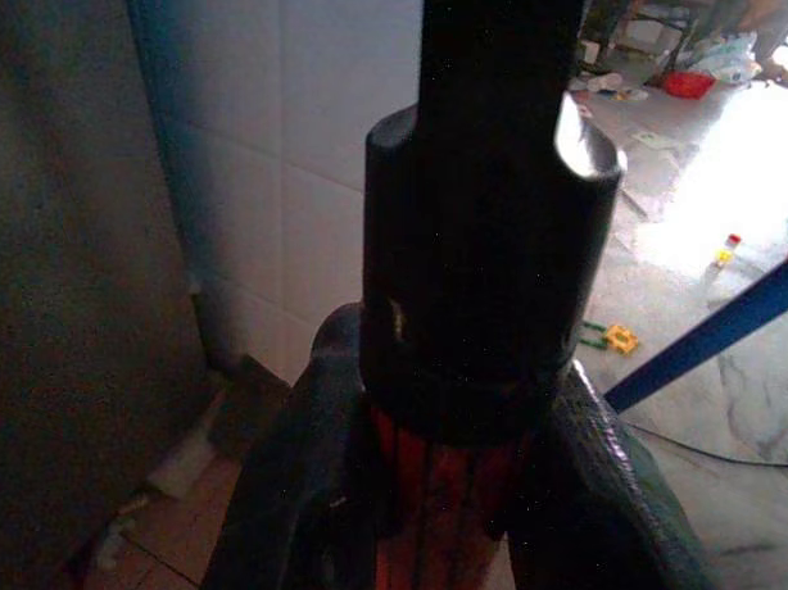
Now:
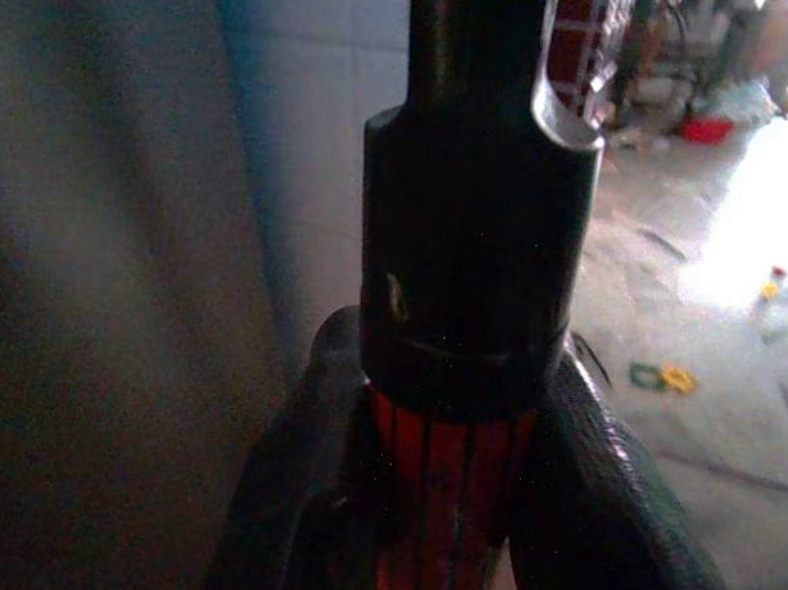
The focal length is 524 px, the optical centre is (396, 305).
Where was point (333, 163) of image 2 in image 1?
[255, 61]
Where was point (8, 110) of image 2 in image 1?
out of view
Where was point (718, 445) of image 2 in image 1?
[650, 408]
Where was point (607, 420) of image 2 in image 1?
on the gripper
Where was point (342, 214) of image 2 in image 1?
[265, 126]
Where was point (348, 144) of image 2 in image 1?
[272, 37]
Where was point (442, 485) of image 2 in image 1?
on the gripper
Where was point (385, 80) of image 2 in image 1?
out of view
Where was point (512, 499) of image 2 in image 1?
on the gripper
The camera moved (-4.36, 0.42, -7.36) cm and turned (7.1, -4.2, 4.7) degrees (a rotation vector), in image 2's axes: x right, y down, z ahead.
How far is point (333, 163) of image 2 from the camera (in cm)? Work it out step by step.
In image 1: (255, 61)
Lens distortion: small
Corrected for the turn = (255, 61) rotated by (-7.1, 4.2, -4.7) degrees = (285, 149)
Disparity in x = 285 - 333 = -48 px
Pixels from centre = 285 - 396 = -111 px
Depth = (focal length · move right - pixels from centre · move ahead) / disparity = (524 · (-4.36) - (-111) · (-7.36)) / (-48) = (-2284.64 - 816.96) / (-48) = -3101.6 / (-48) = 64.6 cm
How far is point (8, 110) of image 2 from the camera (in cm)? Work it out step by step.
In image 1: out of view, so can't triangulate
Depth ≈ 36.5 cm
